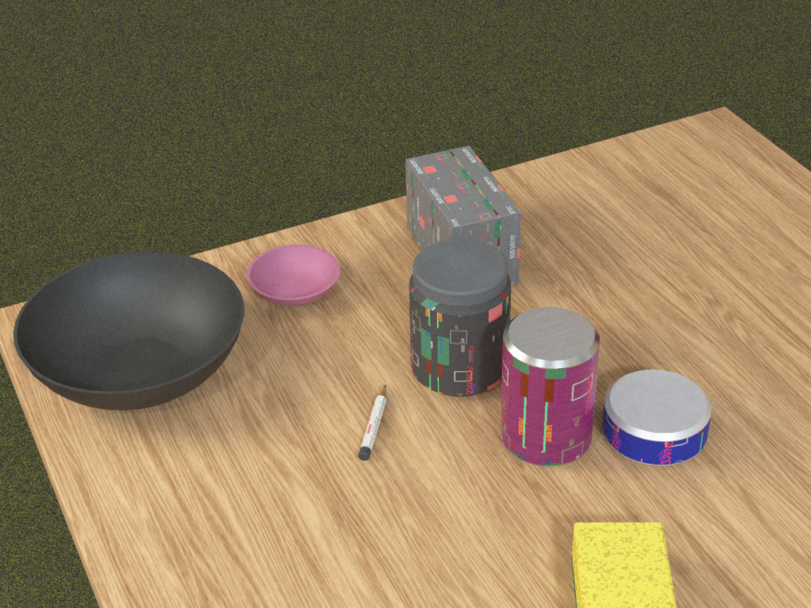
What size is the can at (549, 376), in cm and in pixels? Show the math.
Physical size ≈ 12.6 cm
Endpoints: (547, 466), (552, 307)
Size in the image = √((552 − 547)² + (466 − 307)²) = 159 px
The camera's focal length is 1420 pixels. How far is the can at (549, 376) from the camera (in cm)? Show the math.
Depth = focal length × physical size / size in the image = 1420 × 12.6 / 159 = 112.5 cm
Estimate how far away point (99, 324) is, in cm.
126.8
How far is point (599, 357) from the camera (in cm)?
123.8
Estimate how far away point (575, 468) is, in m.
1.13
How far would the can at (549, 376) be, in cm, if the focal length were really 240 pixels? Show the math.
Depth = focal length × physical size / size in the image = 240 × 12.6 / 159 = 19.0 cm
